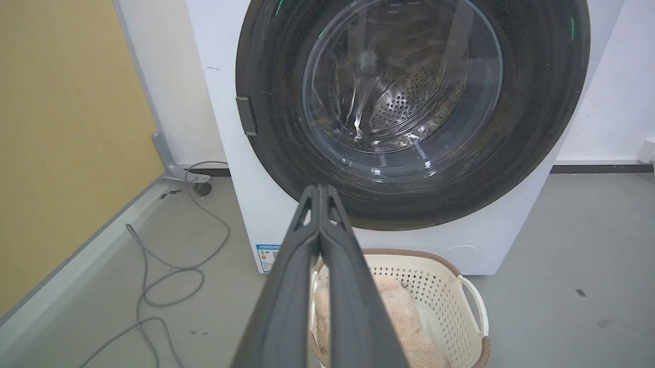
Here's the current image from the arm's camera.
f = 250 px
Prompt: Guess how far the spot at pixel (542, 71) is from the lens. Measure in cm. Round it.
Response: 33 centimeters

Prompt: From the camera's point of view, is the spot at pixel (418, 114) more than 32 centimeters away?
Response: yep

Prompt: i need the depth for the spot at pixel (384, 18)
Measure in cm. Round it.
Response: 36 centimeters

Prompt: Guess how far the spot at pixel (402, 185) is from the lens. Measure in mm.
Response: 460 millimeters

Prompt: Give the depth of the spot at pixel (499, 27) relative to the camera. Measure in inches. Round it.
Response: 13 inches

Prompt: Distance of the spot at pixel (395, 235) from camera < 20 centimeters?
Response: nope

